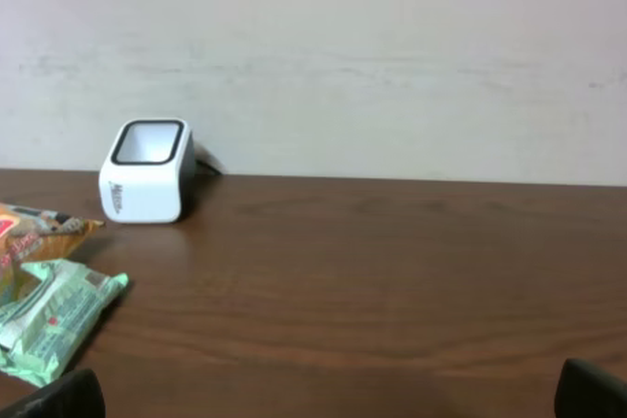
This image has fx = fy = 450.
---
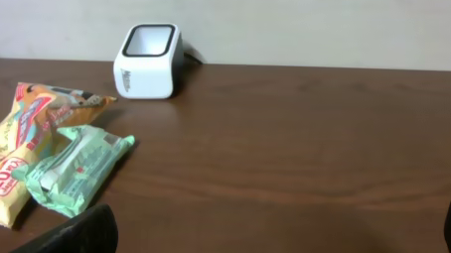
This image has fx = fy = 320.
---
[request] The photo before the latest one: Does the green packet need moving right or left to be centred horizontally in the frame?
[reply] right
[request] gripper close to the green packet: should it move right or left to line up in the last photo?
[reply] left
